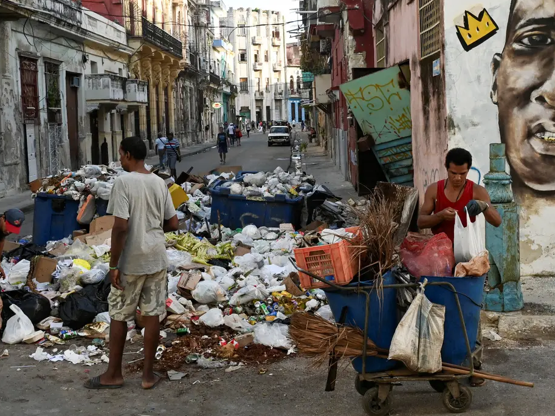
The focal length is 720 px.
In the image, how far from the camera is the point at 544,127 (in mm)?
7382

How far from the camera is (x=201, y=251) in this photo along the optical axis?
8.92 m

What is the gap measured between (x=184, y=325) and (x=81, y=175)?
538cm

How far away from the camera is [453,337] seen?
4.20 metres

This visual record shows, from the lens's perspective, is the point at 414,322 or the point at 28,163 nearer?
the point at 414,322

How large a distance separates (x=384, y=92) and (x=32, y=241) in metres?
5.87

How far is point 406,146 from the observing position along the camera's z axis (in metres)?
11.4

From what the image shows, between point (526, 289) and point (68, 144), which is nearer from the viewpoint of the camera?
point (526, 289)

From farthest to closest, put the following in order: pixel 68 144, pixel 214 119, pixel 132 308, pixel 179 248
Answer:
pixel 214 119 > pixel 68 144 > pixel 179 248 > pixel 132 308

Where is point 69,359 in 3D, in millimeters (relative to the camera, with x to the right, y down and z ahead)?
(-1651, 1203, 5755)

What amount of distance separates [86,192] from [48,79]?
45.9 feet

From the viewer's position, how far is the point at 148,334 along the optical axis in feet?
16.5

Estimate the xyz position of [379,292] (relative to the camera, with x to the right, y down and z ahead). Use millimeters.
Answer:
(588, 490, 4141)

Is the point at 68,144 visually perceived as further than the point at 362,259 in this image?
Yes

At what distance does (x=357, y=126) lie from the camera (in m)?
13.2

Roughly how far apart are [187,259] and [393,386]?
4089 mm

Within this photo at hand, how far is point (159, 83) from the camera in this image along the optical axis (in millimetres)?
42304

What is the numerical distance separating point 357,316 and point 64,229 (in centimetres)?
725

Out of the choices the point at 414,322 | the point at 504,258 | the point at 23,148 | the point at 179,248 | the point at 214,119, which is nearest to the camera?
the point at 414,322

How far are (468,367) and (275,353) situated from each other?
1.93 meters

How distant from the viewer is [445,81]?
7.46m

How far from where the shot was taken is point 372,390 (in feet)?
14.0

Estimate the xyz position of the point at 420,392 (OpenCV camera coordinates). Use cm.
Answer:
(94, 121, 466)
